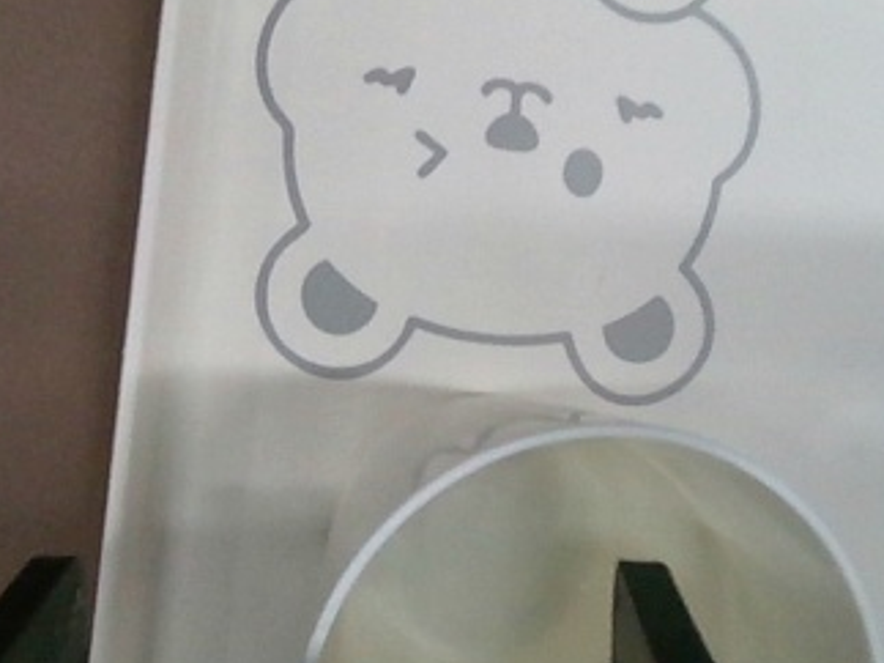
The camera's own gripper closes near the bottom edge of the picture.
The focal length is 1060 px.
Where does the tray seen at x=882, y=206 sit laterally compared with the fingertips?
4.3 inches to the right.
Which direction along the image's vertical axis must the gripper shift to point at the tray seen at x=882, y=206?
Up.
What's the forward offset of the tray seen at x=882, y=206 from the fingertips along the tool axis?
2.6 inches.
